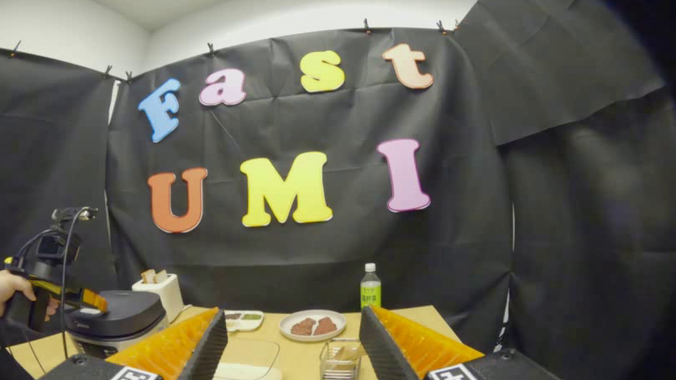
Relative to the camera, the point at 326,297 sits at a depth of 37.7 inches.
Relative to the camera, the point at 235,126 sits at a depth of 42.7 inches.
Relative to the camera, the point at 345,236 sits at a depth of 39.3 inches.
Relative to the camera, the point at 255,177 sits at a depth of 41.1 inches.
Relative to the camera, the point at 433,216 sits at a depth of 39.7 inches.
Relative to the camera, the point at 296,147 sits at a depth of 42.3 inches.
